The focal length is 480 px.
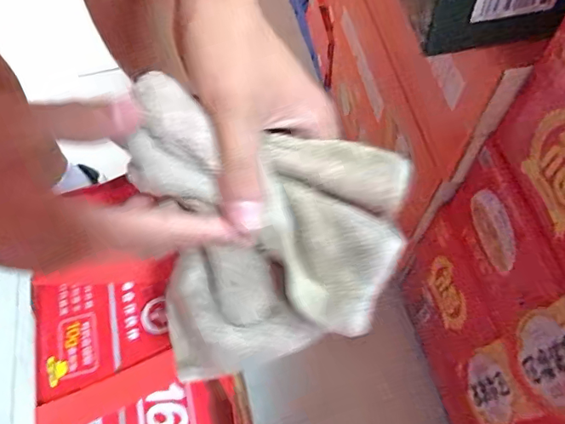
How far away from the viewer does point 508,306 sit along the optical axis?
433 millimetres

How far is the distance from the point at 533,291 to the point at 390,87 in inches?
11.20

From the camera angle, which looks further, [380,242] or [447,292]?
[447,292]

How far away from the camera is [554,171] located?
0.348m

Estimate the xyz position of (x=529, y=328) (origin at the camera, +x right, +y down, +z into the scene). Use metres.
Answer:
(0.201, 0.095, 0.406)

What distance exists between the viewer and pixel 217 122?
9.11 inches

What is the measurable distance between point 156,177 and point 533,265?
30.3 cm

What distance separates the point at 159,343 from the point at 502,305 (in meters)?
0.303

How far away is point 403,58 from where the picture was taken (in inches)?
21.33

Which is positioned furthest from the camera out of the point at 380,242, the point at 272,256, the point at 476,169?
the point at 476,169

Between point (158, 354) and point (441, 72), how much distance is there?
34.6 centimetres

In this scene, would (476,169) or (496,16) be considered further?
(476,169)

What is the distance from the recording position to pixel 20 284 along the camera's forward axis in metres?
0.811

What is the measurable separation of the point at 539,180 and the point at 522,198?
27mm

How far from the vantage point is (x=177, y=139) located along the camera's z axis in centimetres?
23.6

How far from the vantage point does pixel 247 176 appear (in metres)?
0.221

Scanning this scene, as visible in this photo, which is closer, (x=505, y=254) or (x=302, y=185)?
(x=302, y=185)

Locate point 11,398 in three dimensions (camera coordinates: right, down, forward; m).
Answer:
(-0.433, 0.297, 0.732)

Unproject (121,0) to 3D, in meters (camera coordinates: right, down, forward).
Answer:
(-0.194, -0.255, 0.562)

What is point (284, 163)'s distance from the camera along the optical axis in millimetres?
235

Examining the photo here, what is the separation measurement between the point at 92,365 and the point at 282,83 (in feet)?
0.814

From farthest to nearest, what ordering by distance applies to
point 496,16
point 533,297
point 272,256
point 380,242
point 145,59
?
point 145,59, point 533,297, point 496,16, point 272,256, point 380,242

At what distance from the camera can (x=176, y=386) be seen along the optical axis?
13.17 inches
